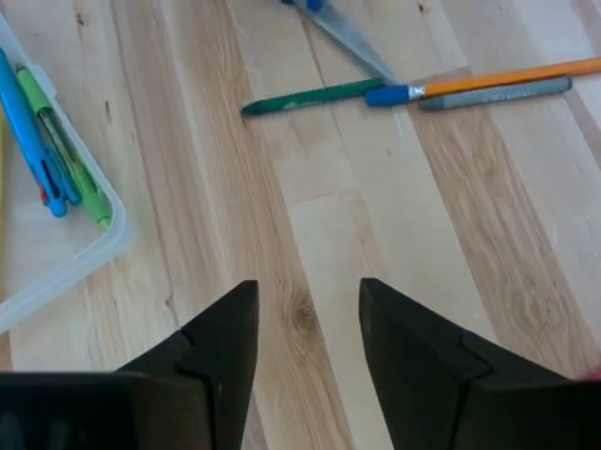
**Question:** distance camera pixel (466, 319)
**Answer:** 8.7 in

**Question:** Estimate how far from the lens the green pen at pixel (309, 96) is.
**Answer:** 10.0 in

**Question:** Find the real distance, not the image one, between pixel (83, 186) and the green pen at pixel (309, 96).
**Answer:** 5.8 in

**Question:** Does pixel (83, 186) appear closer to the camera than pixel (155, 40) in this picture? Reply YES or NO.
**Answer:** YES

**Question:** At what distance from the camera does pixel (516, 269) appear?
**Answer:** 8.9 in

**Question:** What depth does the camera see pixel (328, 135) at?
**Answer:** 9.8 in

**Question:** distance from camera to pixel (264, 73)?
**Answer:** 10.2 in

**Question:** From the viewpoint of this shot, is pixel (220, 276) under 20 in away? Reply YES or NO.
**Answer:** YES

